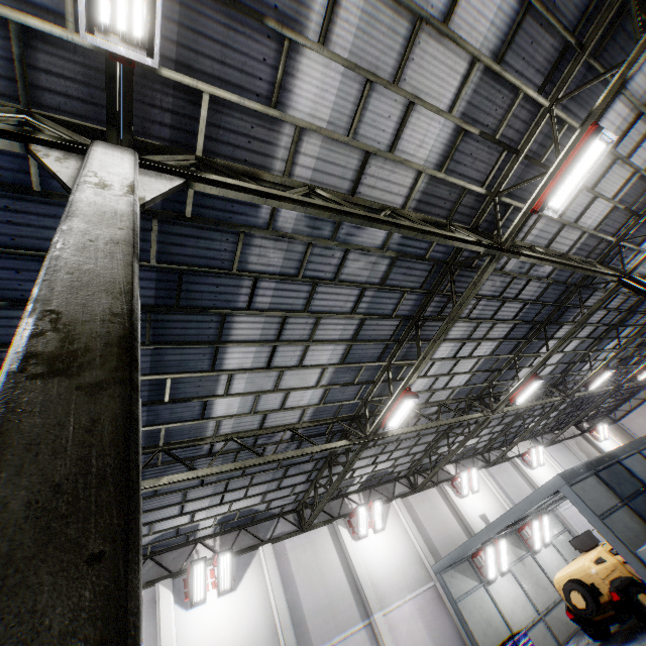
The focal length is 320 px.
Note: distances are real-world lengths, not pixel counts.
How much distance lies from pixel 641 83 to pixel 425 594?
20126 millimetres

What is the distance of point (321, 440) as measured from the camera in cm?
1269

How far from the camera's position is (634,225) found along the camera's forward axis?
11.2 m

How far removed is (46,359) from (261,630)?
52.9 ft

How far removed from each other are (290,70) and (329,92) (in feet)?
2.28

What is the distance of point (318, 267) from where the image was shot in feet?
23.7

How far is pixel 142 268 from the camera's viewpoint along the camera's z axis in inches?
224

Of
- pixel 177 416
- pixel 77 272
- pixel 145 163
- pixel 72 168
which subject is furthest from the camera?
pixel 177 416

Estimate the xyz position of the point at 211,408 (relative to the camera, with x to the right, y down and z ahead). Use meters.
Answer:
(-3.05, 2.33, 8.84)

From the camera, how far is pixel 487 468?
75.7 ft

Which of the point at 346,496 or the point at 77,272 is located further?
the point at 346,496

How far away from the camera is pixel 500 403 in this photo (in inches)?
598

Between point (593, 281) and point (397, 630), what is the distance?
16.7 meters

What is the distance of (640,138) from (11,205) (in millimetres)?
13903

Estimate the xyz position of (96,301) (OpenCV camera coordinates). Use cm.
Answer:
(-111, -11, 159)

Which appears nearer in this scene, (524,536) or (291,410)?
(291,410)

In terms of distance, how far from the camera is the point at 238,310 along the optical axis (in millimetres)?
7020

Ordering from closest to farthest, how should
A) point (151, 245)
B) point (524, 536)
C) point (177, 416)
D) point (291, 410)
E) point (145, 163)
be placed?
point (145, 163) < point (151, 245) < point (177, 416) < point (291, 410) < point (524, 536)

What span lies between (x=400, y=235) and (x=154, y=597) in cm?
1539

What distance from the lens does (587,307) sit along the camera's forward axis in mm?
14469

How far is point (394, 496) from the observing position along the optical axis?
18.9 meters

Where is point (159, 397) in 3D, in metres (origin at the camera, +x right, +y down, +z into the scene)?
(-3.95, 1.80, 7.82)

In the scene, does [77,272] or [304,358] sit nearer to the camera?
[77,272]
